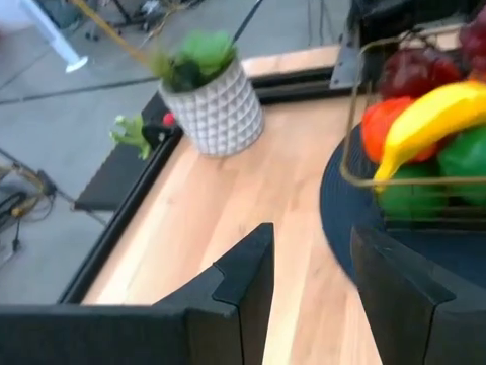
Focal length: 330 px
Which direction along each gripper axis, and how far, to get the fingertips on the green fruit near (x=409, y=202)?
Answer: 10.4 centimetres to the right; 6.0 centimetres down; 17.9 centimetres forward
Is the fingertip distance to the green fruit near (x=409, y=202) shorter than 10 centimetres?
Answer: No
